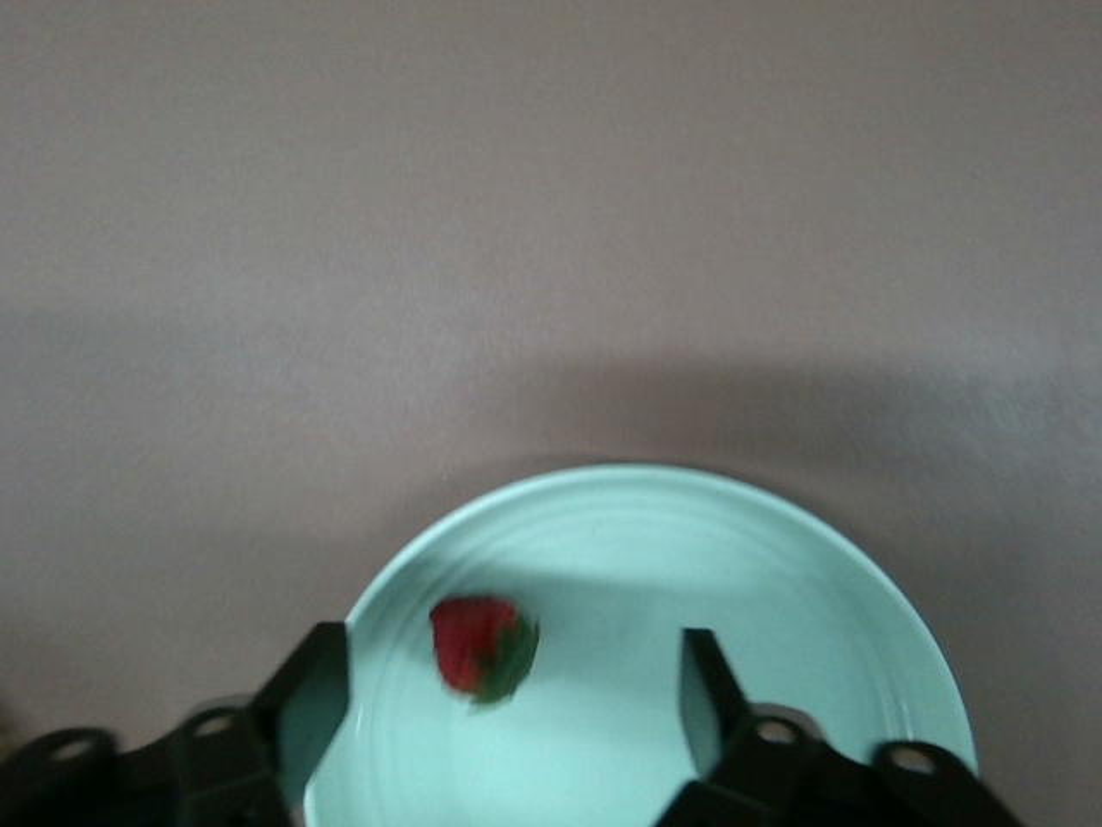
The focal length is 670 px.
Input: Planning a pinch grasp on the red strawberry: how wide is it? Tell me briefly.
Output: That'd be about 31 millimeters.
Input: How far into the scene is the plate, counting from the camera? Tell me briefly.
Output: That's 207 millimeters.
